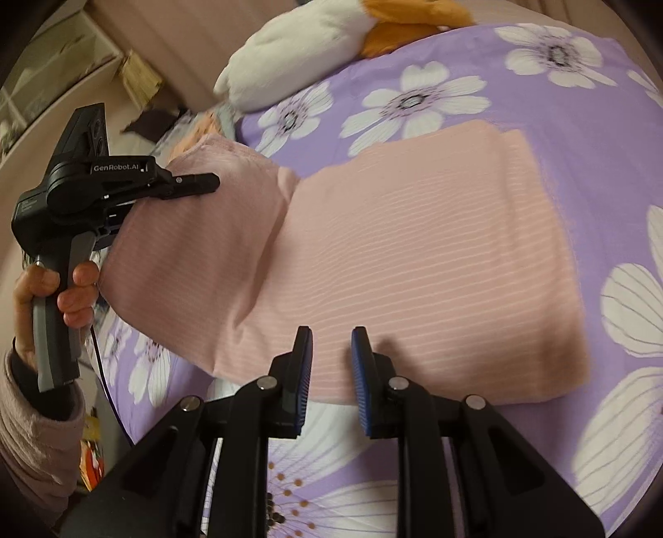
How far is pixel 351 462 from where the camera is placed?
0.12 metres

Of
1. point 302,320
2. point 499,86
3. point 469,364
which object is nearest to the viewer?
point 469,364

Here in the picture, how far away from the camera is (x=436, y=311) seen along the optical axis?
13.2cm

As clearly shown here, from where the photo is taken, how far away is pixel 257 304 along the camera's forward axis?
0.691 feet

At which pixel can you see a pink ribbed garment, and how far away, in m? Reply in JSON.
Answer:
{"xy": [414, 248], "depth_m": 0.161}

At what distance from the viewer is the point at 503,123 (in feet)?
0.64

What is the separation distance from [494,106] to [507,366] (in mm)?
301

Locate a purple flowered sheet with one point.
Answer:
[580, 137]

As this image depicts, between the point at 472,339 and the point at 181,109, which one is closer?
the point at 472,339

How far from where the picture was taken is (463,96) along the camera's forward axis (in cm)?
25.7

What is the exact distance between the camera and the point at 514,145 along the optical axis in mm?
152

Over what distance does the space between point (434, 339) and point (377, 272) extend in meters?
0.06

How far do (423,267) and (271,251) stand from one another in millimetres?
146

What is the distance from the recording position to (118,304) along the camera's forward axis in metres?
0.14

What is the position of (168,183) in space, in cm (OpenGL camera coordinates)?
(-12.5, 6.7, -15.7)

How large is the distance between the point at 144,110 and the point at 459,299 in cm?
201.8

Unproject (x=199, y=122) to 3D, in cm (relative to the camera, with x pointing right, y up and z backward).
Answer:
(-37.5, 41.9, -55.8)

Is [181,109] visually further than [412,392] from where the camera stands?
Yes

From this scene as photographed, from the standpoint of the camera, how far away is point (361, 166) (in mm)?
246
